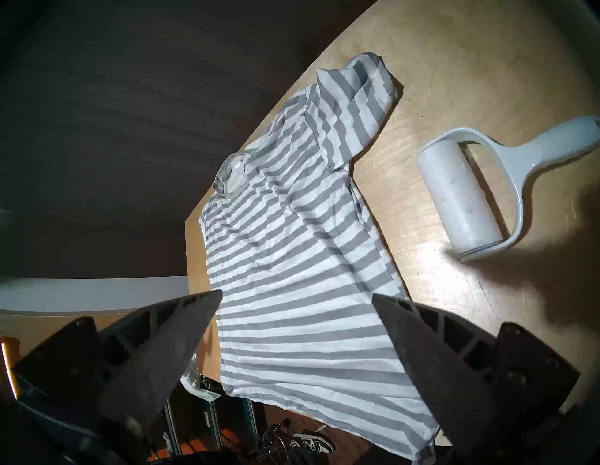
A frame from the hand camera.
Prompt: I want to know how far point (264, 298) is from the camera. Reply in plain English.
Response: From the lens, point (264, 298) is about 44.9 centimetres away.

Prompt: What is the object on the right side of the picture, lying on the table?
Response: It is a white lint roller with a handle.

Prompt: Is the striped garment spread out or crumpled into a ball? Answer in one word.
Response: Spread

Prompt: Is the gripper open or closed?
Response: The gripper is open.

